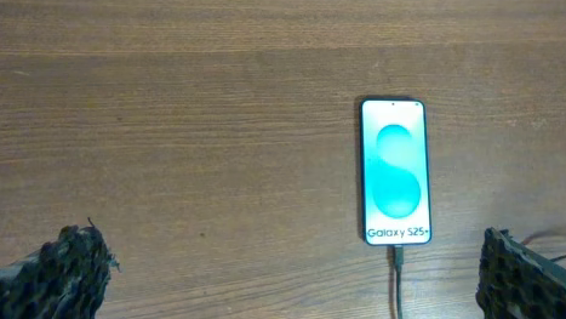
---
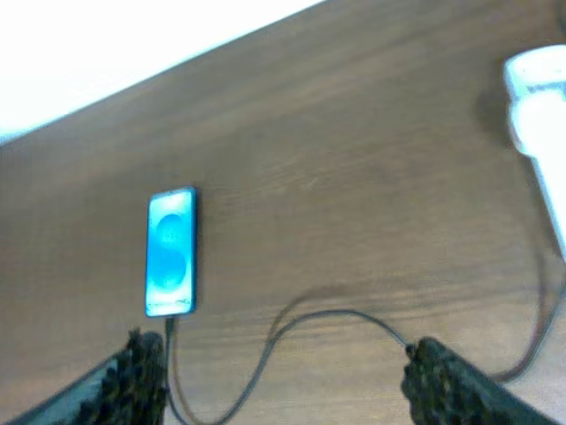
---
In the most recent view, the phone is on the left.
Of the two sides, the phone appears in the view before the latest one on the right.
